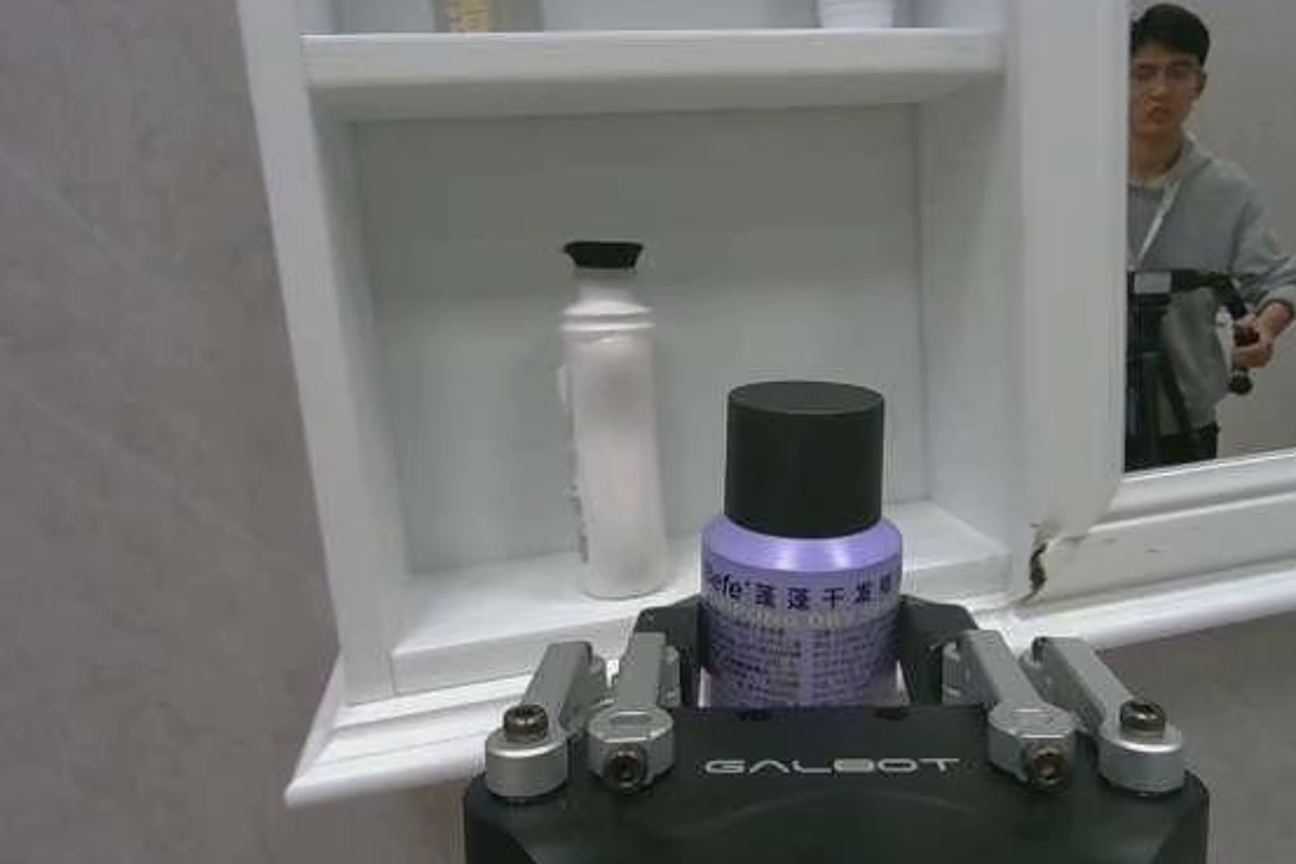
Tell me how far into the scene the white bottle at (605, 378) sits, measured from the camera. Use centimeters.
36.3
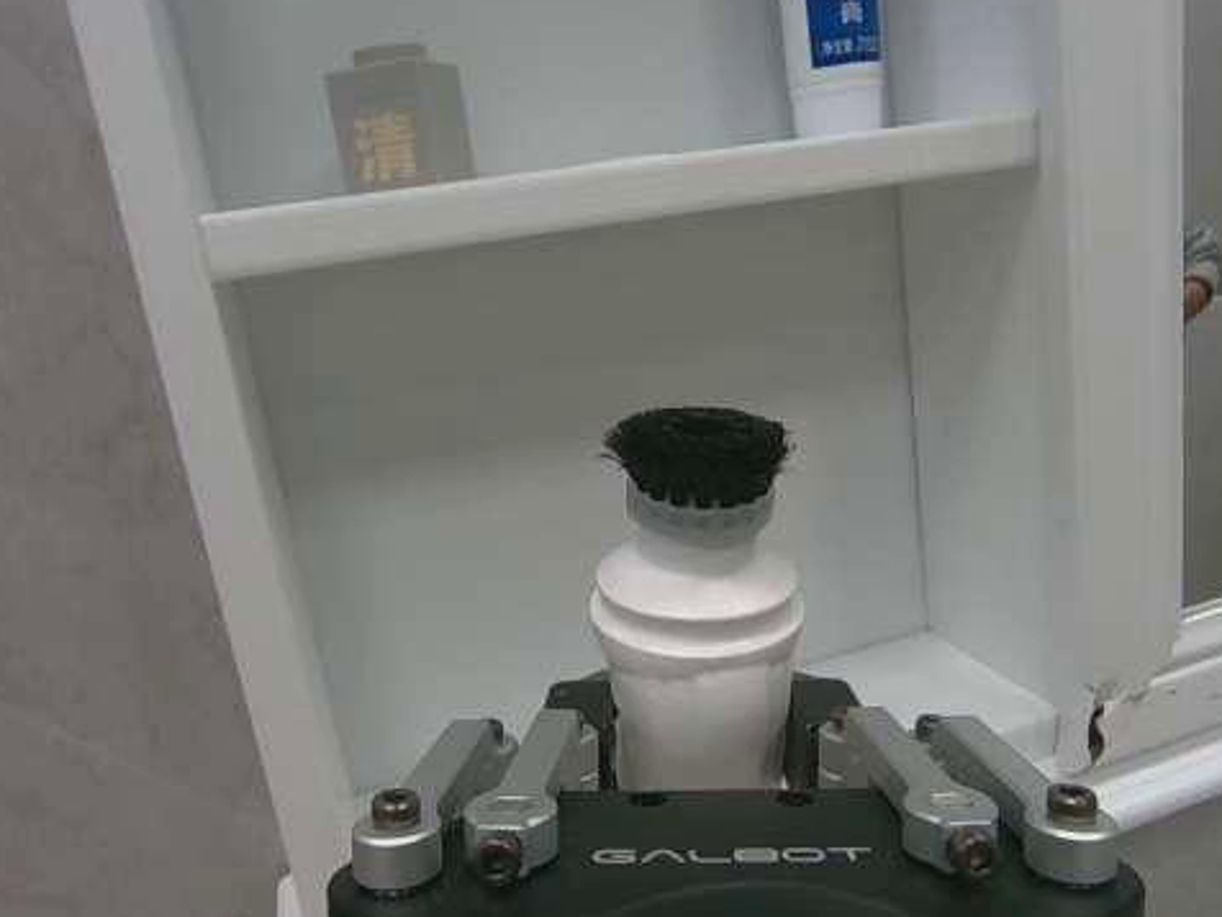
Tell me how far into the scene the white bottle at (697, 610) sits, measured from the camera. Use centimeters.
17.5
